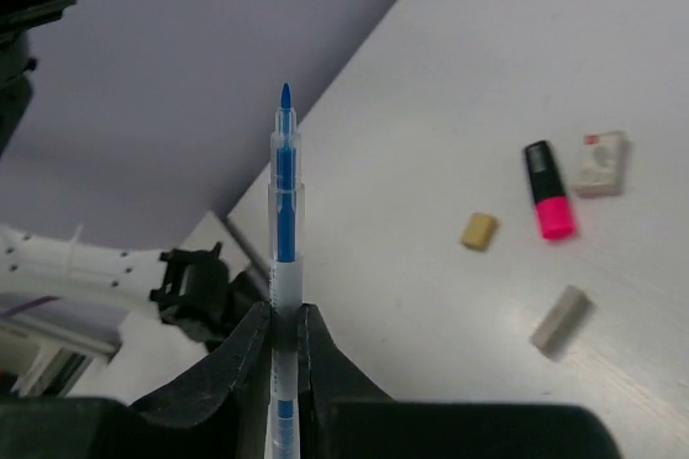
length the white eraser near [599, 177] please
about 5.5 cm
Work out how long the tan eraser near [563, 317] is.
about 5.3 cm
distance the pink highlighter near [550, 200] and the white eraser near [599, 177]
about 4.1 cm
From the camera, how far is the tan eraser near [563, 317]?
about 35.9 cm
